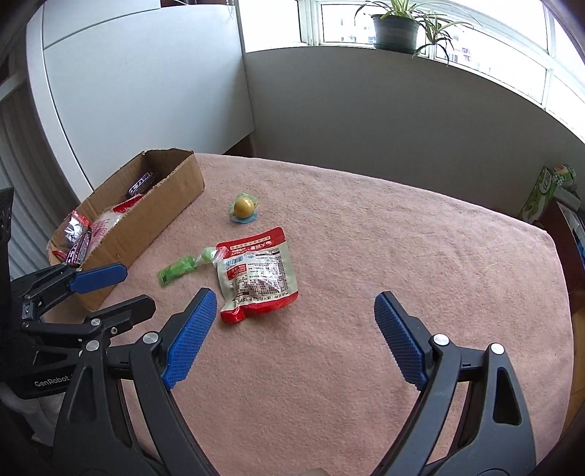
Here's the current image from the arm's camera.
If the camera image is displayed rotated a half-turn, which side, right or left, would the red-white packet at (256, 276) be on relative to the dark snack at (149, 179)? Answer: Left
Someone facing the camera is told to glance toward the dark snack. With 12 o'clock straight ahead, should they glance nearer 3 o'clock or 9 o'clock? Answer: 3 o'clock
